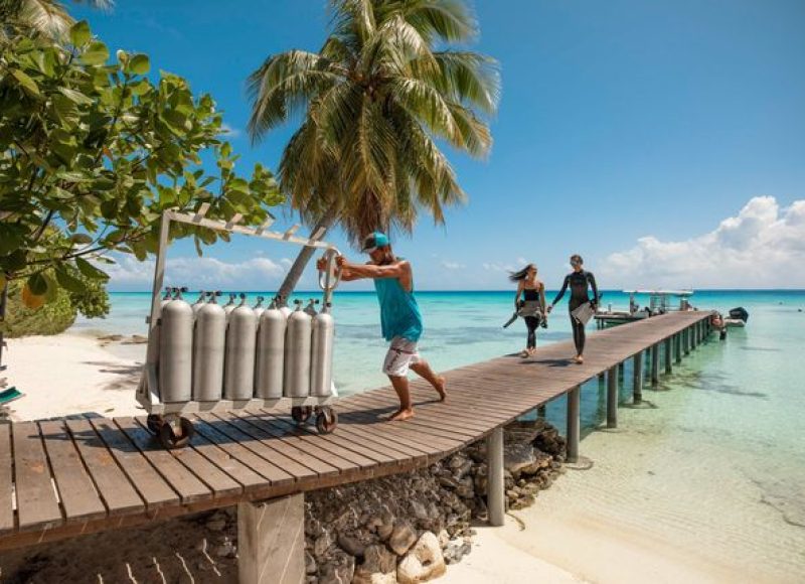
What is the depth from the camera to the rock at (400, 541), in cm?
494.9
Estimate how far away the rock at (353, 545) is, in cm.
476.2
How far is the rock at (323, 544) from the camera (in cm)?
462.1
